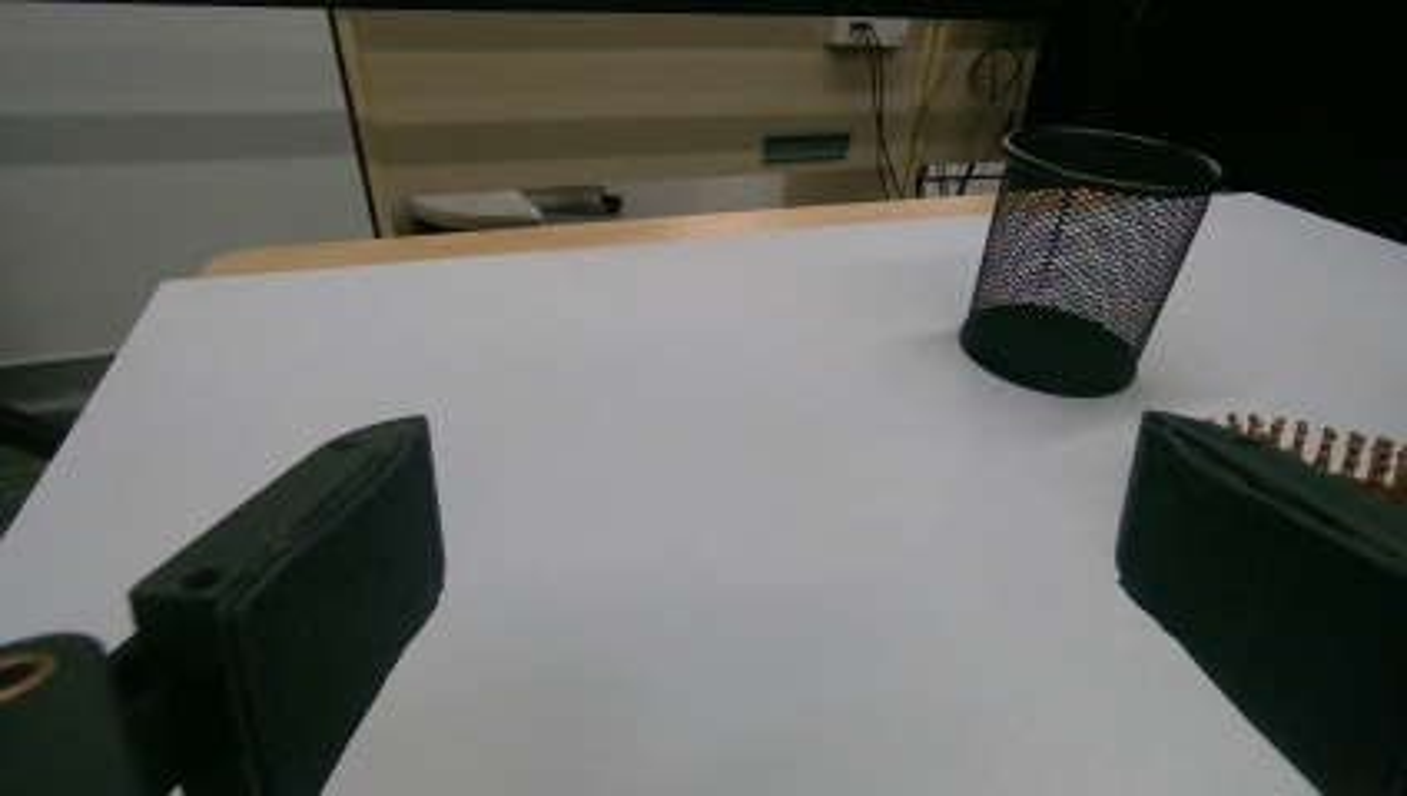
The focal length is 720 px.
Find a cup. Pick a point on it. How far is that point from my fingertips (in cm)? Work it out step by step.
Where the fingertips would meet: at (766, 445), depth ≈ 11.4 cm
Cup: at (1106, 190), depth ≈ 27.6 cm
Ahead = object depth − fingertip depth = 27.6 − 11.4 = 16.2 cm
Right of the fingertips ≈ 14.5 cm
Down from the fingertips ≈ -8.7 cm
Total distance = √(ahead² + right² + down²) = √(16.2² + 14.5² + (-8.7)²) = 23.4 cm
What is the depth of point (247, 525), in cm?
6.4
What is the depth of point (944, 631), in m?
0.21
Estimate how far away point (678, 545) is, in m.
0.24
